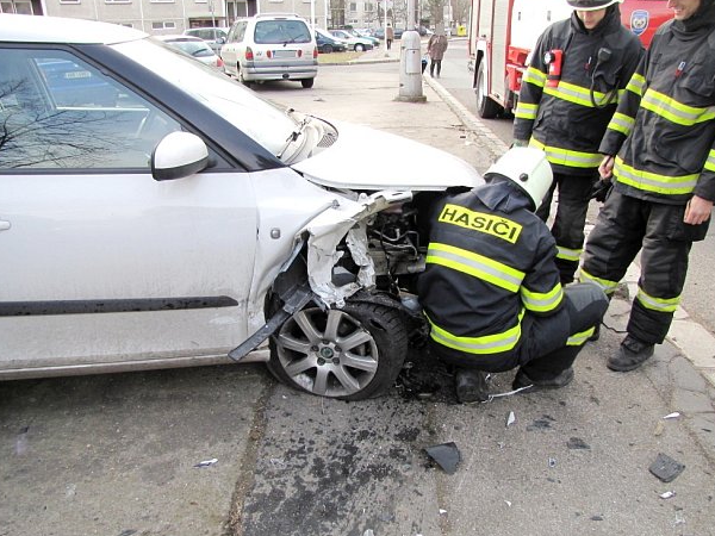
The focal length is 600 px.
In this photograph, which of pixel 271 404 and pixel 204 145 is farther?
pixel 271 404

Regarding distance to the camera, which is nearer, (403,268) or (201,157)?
(201,157)

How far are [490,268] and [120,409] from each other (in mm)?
1853

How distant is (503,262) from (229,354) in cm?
126

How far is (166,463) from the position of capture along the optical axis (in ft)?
8.29

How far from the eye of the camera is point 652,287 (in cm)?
307

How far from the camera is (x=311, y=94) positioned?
1514 centimetres

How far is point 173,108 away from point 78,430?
1.50 metres

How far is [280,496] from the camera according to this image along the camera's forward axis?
2.36 meters

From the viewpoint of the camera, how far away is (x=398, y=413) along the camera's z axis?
112 inches

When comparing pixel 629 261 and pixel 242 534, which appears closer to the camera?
pixel 242 534

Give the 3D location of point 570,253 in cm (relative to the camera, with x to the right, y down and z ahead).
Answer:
(134, -9, 376)

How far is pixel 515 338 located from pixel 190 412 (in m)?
1.55

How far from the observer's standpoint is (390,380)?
2.85 meters

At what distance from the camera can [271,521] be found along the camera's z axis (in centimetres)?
224

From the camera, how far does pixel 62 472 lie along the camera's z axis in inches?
97.8

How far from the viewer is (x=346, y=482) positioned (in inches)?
95.6

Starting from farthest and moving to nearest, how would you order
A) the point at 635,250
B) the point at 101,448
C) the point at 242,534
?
the point at 635,250 > the point at 101,448 > the point at 242,534

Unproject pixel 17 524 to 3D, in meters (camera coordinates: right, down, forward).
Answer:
(-1.26, 0.95, 2.23)

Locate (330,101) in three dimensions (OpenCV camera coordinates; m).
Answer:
(-0.60, -3.76, 13.56)

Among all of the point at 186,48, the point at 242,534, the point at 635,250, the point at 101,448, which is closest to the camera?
the point at 242,534

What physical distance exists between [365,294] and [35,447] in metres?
1.59

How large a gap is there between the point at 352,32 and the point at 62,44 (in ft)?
182
